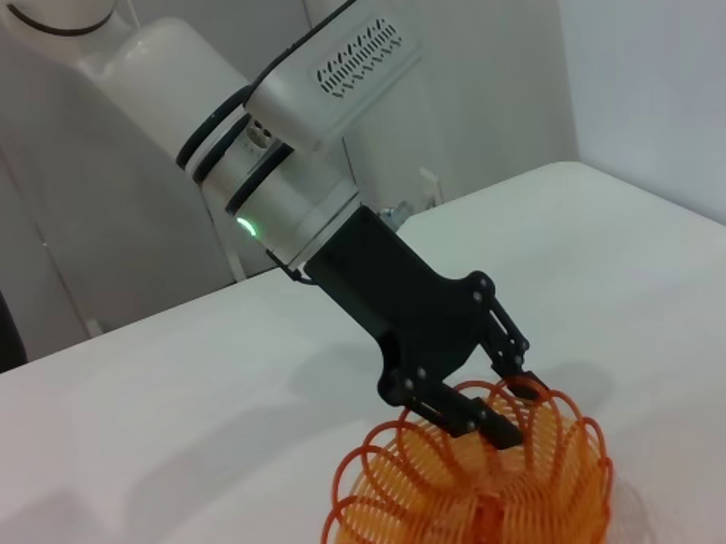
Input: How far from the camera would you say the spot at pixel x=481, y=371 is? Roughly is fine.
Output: 606 mm
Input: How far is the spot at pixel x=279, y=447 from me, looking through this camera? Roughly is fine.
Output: 581 mm
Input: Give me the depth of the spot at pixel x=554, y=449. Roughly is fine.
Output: 451 mm
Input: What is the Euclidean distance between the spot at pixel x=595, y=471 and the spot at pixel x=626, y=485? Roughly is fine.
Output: 56 mm
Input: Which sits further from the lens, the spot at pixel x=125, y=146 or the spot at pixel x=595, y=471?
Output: The spot at pixel x=125, y=146
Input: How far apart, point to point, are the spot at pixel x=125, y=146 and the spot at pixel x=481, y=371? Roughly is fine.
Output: 1349 mm
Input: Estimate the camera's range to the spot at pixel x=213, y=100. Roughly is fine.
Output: 434 mm
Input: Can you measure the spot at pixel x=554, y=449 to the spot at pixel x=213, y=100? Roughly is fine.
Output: 243 mm
